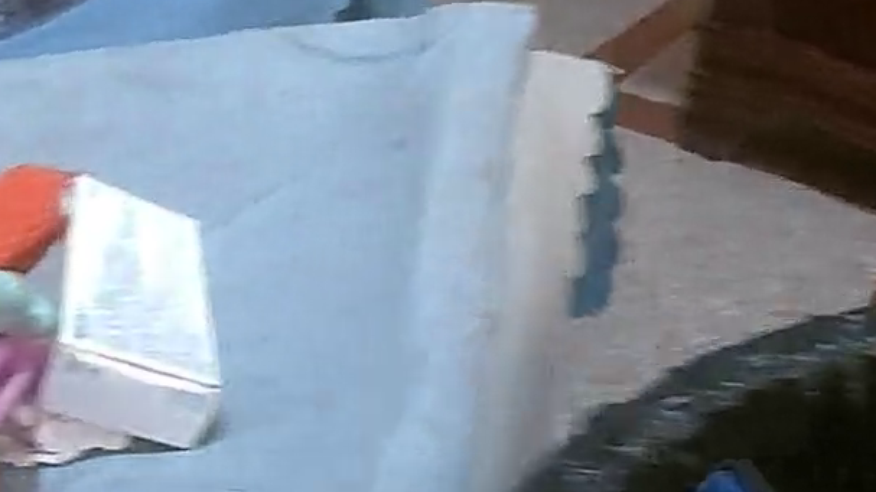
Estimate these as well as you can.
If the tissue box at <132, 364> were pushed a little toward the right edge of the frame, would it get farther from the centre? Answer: No.
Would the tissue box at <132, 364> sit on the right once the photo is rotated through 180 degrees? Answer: Yes.
